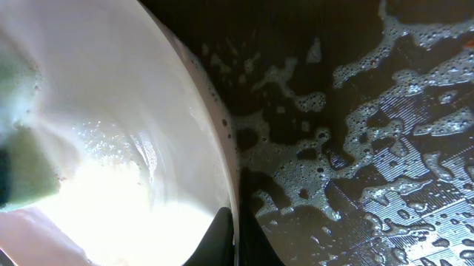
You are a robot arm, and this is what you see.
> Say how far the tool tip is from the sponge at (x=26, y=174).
roughly 125 millimeters
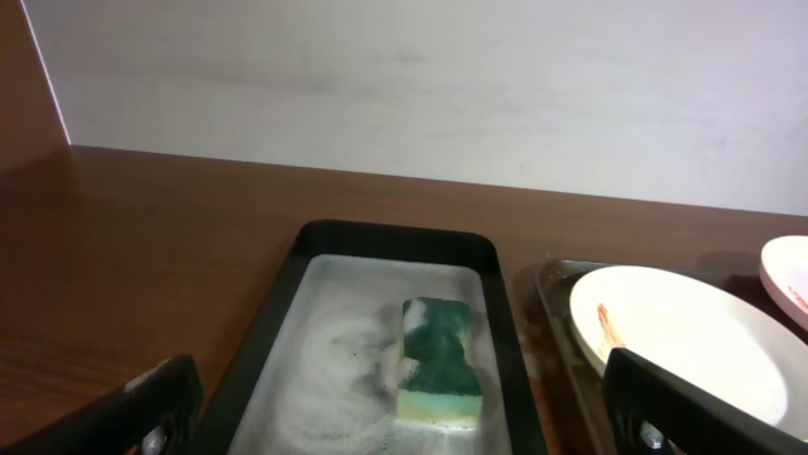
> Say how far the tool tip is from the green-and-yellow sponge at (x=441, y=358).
roughly 191 millimeters
